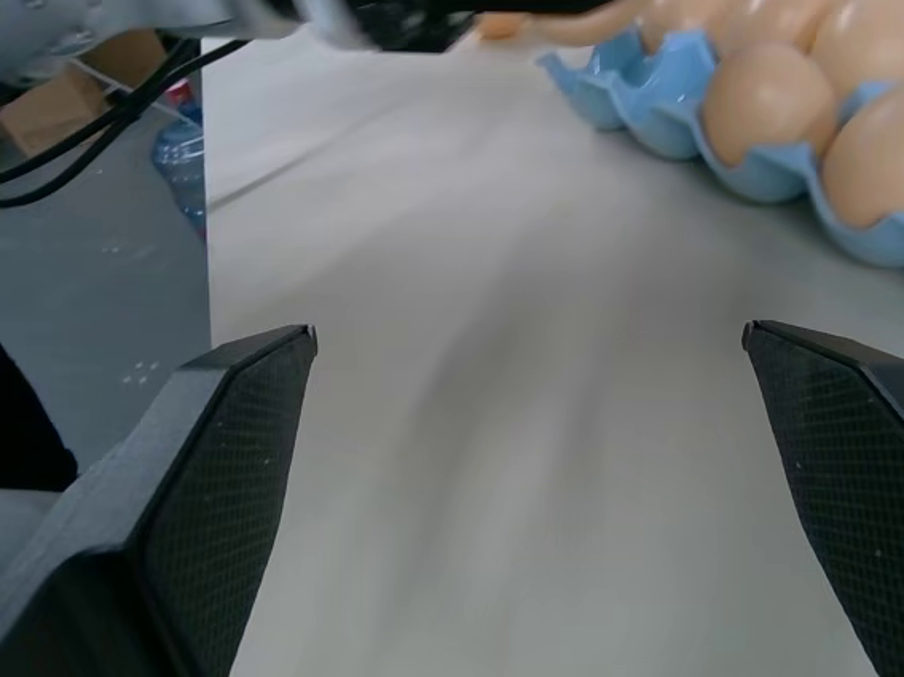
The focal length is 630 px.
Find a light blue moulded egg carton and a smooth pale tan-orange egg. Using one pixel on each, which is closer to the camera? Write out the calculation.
Light blue moulded egg carton: at (632, 91), depth ≈ 24.9 cm
Smooth pale tan-orange egg: at (770, 96), depth ≈ 19.4 cm
Compare the depths: 19.4 < 24.9
Answer: smooth pale tan-orange egg
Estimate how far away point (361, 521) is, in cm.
16.1
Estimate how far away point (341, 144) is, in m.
0.327
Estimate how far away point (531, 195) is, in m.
0.259
